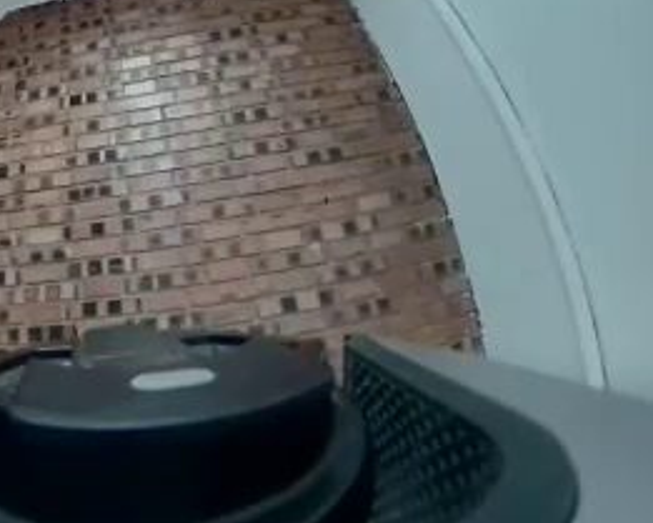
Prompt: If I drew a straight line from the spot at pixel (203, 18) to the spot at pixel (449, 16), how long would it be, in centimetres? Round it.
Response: Around 85 cm, point to point.

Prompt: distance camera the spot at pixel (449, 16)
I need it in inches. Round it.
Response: 38 in, roughly.

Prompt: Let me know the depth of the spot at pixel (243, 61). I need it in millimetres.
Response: Somewhere near 1180 mm.

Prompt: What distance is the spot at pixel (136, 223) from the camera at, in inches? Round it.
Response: Roughly 39 in from the viewpoint.

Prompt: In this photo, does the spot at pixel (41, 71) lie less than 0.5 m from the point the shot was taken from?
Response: no

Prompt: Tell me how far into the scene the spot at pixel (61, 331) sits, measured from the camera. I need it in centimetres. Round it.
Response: I'd estimate 90 cm.

